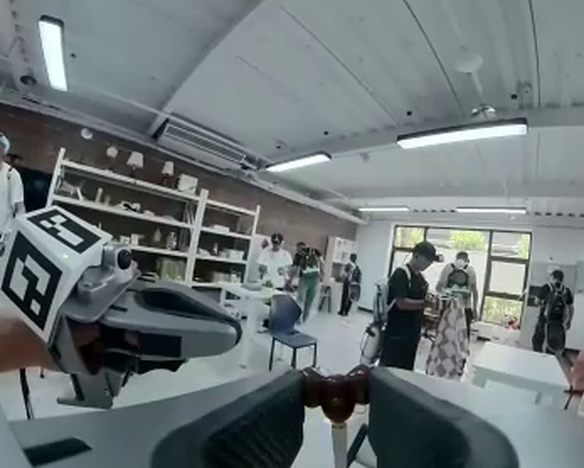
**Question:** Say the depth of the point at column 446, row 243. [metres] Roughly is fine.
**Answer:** roughly 4.88 m

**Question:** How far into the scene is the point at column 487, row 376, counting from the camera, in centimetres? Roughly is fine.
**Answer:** roughly 113 cm

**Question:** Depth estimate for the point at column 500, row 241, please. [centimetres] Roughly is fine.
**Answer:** roughly 419 cm

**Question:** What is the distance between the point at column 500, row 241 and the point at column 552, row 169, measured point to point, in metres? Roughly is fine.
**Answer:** roughly 2.41 m

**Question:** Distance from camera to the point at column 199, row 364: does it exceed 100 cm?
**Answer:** yep

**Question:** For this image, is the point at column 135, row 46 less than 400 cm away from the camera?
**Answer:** yep

